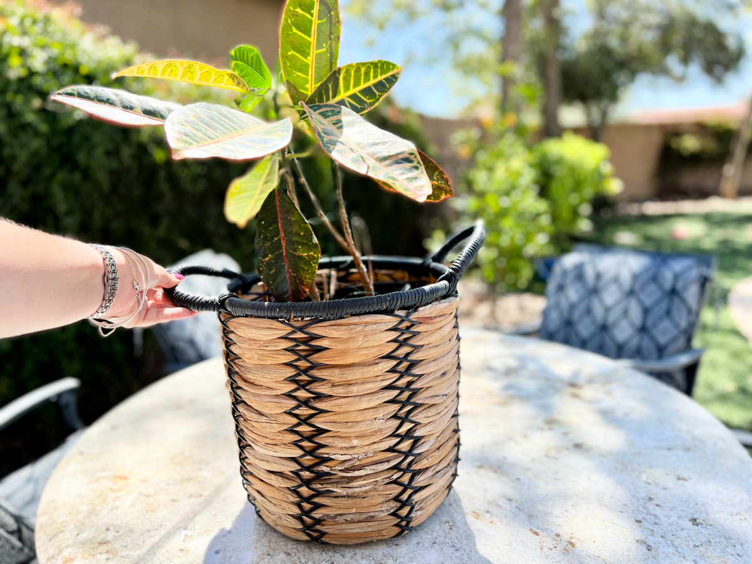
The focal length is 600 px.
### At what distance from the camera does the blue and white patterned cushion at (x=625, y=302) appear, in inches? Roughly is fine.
Approximately 64 in

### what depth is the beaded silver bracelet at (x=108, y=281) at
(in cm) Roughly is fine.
Approximately 62 cm

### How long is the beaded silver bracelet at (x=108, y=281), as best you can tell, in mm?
Approximately 71 mm

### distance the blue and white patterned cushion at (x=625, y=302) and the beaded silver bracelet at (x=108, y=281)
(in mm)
Approximately 1393 mm

